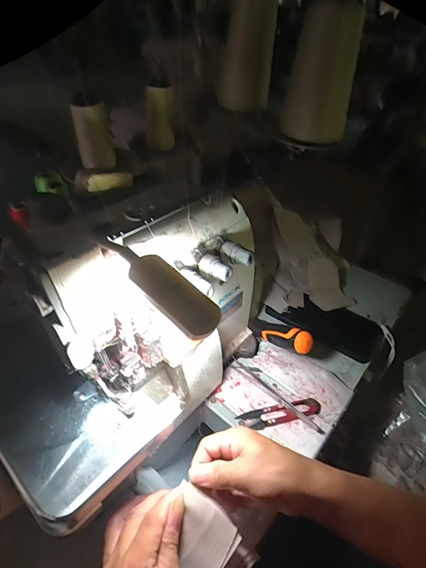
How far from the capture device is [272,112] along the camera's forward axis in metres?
0.57

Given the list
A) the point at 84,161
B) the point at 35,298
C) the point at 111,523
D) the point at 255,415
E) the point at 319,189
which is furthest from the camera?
the point at 319,189

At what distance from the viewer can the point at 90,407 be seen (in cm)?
31.0

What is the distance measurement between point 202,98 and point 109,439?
57.9 centimetres

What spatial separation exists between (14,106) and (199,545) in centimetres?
274.1

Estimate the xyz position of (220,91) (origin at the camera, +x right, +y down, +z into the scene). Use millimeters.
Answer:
(13, -333, 587)

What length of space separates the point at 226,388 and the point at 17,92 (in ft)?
8.38

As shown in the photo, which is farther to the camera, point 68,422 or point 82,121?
point 82,121

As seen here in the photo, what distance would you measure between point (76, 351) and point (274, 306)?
1.174 ft

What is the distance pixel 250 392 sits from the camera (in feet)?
1.45

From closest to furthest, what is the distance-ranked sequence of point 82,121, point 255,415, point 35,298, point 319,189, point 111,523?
point 35,298, point 111,523, point 255,415, point 82,121, point 319,189

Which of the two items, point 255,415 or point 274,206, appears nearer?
point 255,415

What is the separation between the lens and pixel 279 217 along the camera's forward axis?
589 millimetres

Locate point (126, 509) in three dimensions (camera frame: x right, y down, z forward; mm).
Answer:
(-76, 199, 306)

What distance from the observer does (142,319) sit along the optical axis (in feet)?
1.00

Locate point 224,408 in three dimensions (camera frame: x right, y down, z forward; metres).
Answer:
(0.015, 0.156, 0.431)

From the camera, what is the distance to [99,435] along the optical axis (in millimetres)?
293

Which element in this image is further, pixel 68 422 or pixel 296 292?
pixel 296 292

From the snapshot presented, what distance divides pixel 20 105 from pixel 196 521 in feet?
8.87

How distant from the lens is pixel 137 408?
0.31 metres

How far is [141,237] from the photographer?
30.5 cm

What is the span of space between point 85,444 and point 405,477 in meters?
0.42

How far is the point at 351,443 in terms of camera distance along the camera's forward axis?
1.980ft
